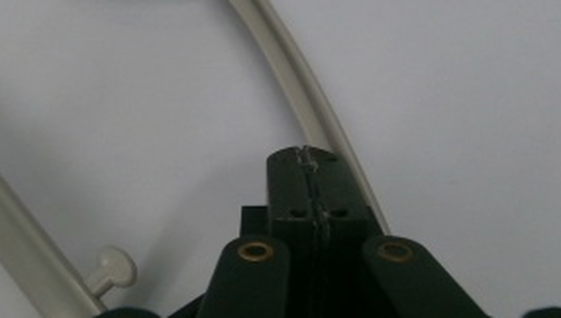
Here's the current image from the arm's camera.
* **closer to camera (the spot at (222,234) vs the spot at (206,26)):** spot at (222,234)
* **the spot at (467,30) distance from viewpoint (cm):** 14.4
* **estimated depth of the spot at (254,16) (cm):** 12.2
